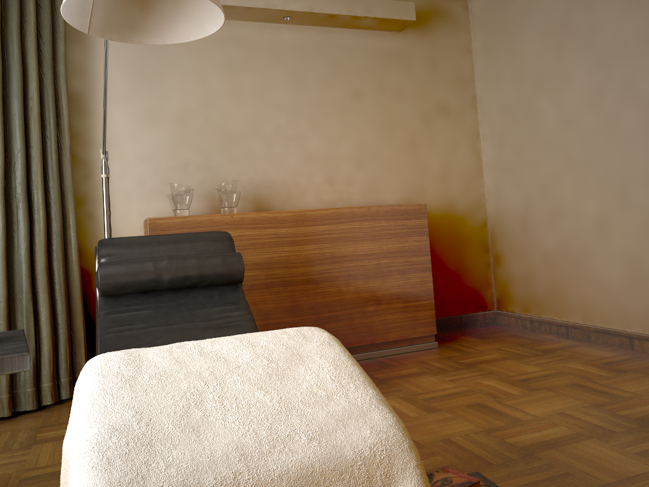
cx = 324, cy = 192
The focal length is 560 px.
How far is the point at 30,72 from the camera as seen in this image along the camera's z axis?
285cm

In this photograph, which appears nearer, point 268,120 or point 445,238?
point 268,120

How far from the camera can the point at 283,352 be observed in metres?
1.30

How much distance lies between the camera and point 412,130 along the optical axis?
404cm

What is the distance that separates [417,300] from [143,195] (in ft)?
5.83

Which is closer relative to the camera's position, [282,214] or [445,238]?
[282,214]

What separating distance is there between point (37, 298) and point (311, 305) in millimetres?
1410

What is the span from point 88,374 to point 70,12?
102cm

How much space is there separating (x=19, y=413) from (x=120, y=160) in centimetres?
142

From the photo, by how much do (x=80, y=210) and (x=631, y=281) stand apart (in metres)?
3.10

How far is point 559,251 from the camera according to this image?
140 inches

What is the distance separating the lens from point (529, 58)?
3728 mm

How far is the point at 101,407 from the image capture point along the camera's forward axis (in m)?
1.08

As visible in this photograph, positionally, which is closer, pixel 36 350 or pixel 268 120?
pixel 36 350

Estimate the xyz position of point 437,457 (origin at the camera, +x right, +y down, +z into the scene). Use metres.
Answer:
(0.37, 0.87, 1.83)

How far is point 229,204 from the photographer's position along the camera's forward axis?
125 inches

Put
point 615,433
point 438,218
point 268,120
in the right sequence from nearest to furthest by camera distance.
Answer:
1. point 615,433
2. point 268,120
3. point 438,218

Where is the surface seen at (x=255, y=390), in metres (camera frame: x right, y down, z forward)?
(-0.14, 0.41, 1.15)

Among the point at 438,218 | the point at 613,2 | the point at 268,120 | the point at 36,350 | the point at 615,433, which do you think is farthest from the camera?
the point at 438,218

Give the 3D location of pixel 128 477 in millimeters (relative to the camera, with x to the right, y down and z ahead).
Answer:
(-322, 467, 920)

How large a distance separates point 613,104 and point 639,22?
0.45m

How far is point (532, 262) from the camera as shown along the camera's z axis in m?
3.78

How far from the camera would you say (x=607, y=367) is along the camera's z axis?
2.76 metres
